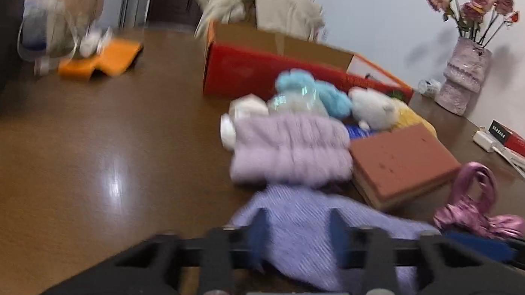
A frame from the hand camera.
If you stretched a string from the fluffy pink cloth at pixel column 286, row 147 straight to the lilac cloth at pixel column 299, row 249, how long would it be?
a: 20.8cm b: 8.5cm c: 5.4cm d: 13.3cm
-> b
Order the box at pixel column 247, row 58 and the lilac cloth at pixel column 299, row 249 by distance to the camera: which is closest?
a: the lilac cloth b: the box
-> a
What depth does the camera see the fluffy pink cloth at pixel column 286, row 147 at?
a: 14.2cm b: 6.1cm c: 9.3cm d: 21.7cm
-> d
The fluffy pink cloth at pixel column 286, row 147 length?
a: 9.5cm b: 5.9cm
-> a
